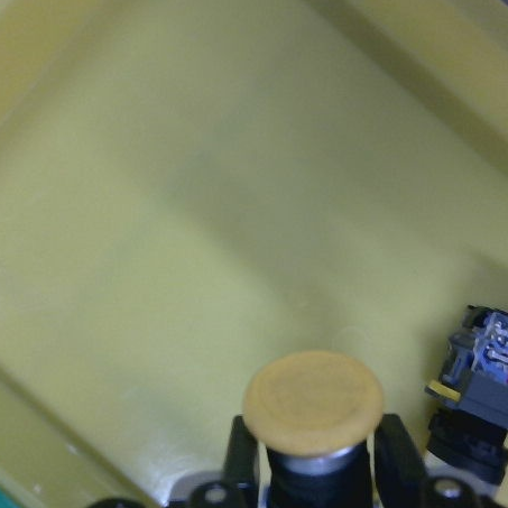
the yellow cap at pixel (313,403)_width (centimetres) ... 3.7
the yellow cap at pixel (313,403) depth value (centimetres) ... 14.0
